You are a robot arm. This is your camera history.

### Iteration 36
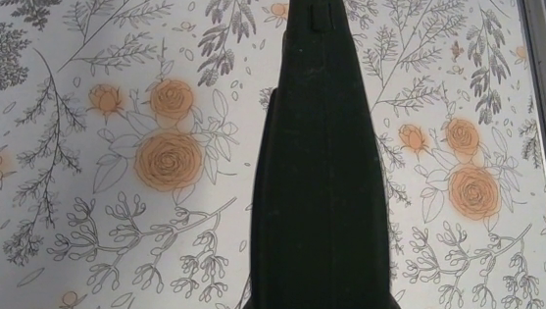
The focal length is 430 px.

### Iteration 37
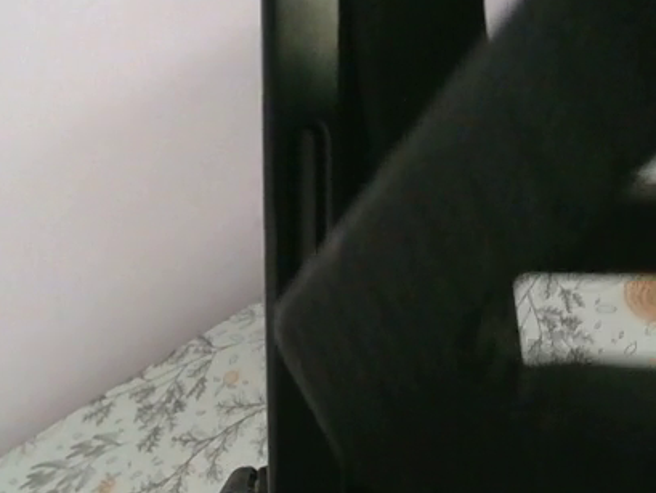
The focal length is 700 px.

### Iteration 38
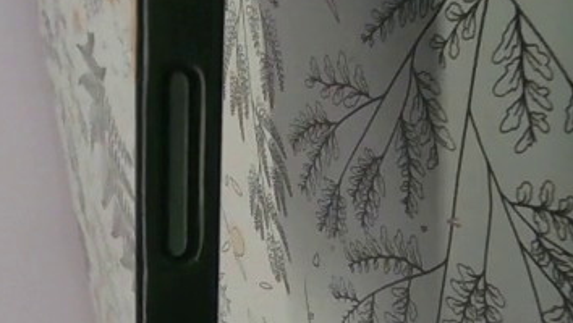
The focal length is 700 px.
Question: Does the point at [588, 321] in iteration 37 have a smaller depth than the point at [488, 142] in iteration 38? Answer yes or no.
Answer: No.

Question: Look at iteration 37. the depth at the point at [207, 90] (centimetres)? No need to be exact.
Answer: ~38cm.

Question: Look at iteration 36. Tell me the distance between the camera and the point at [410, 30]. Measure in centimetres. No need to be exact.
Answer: ~32cm.

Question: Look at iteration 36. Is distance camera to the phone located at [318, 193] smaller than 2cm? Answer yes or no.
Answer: No.

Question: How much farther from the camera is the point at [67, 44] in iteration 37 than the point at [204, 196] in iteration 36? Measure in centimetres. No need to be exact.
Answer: 7cm.

